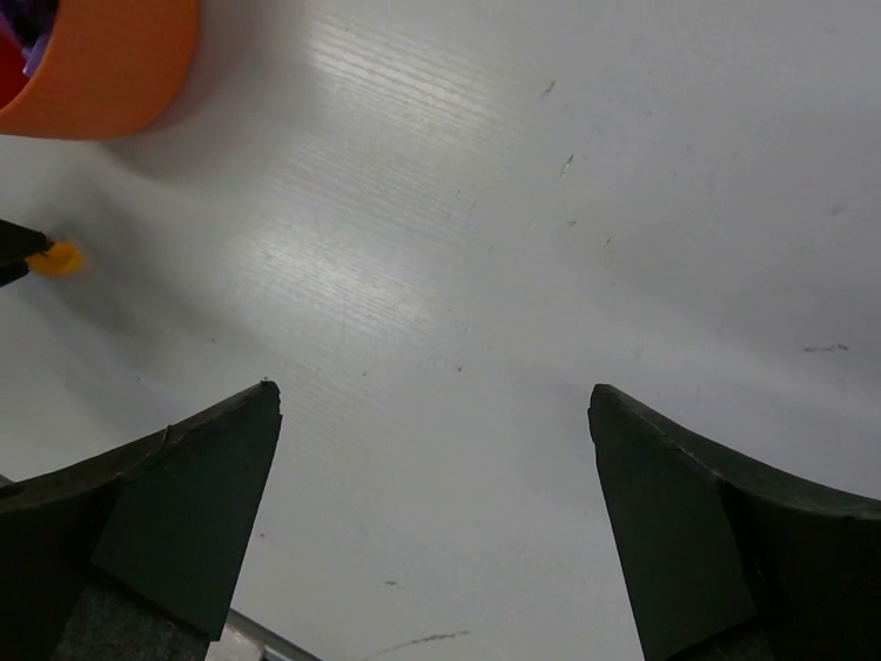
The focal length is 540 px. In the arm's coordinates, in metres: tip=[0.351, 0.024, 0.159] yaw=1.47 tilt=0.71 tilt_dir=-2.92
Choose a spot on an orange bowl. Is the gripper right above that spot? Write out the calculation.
Orange bowl: pixel (117, 58)
Spot straight below the gripper: (517, 305)
Gap right in the image ≈ -0.178 m
Gap up in the image ≈ 0.119 m
Image right, in the arm's axes = (cos(yaw), sin(yaw)) = (cos(1.47), sin(1.47)) = (0.101, 0.995)
Image up, in the arm's axes = (-sin(yaw), cos(yaw)) = (-0.995, 0.101)
Move = gap right × image right + gap up × image up = -0.178 × (0.101, 0.995) + 0.119 × (-0.995, 0.101) = (-0.136, -0.165) m
Target = tip + move = (0.351, 0.024) + (-0.136, -0.165) = (0.215, -0.141) m
Length of the move = √((-0.136)² + (-0.165)²) = 0.214 m
Lined up (within 0.02 m)? 0.214 ≥ 0.02, so no
